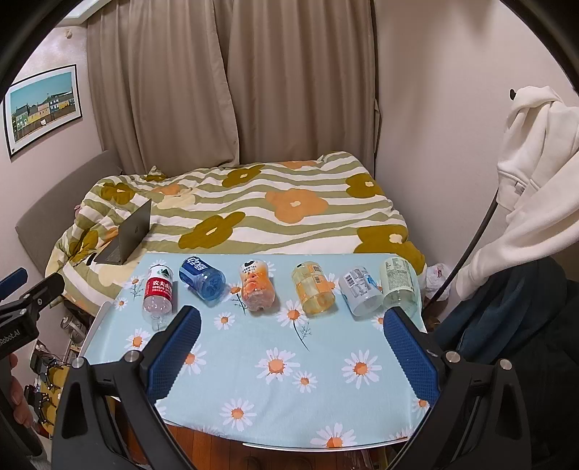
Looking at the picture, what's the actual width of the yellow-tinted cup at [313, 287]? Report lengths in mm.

56 millimetres

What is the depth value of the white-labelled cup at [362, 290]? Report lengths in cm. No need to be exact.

35 centimetres

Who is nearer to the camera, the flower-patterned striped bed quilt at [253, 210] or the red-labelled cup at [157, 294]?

the red-labelled cup

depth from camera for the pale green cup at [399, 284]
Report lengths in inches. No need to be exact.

14 inches

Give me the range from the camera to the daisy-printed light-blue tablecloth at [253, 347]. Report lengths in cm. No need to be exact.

35 centimetres

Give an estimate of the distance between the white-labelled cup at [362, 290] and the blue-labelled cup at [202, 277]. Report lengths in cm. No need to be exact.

29 centimetres

